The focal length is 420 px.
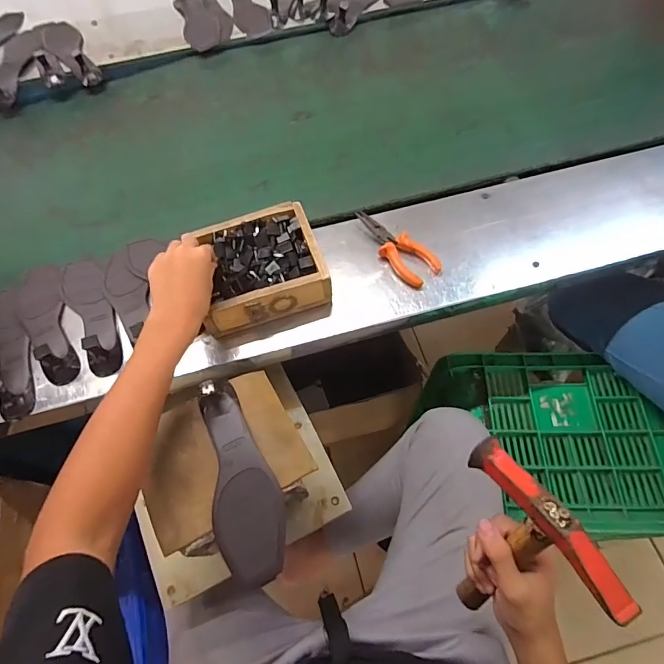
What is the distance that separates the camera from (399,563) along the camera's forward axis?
0.589 metres

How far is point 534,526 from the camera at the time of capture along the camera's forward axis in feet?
1.095

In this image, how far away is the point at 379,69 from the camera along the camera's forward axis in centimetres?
90.4

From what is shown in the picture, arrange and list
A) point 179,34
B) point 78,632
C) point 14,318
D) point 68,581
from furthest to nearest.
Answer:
point 179,34 → point 14,318 → point 68,581 → point 78,632

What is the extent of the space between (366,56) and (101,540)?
1.005 metres

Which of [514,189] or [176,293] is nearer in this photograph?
[176,293]

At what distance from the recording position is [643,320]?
703 mm

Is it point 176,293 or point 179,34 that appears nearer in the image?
point 176,293

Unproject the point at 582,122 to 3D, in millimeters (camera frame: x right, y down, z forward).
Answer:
(465, -389, 804)

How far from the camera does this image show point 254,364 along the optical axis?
672 mm

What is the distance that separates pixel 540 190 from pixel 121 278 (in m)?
0.681

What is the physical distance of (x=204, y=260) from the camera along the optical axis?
50.1 cm

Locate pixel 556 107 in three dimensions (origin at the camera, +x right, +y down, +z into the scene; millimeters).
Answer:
(430, -432, 831)

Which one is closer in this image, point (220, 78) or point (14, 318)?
point (14, 318)

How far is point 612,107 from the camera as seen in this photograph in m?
0.811

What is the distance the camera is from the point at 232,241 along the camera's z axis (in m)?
0.599

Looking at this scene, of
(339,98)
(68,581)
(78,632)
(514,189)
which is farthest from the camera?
(339,98)

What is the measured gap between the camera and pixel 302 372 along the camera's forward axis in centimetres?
126.0

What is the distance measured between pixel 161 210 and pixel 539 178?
649 millimetres

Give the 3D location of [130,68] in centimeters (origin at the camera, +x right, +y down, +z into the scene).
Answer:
(-44.1, -57.3, 92.3)

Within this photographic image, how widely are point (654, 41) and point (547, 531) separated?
1073 mm

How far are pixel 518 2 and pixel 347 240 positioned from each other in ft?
2.777

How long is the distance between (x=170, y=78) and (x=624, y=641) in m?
1.708
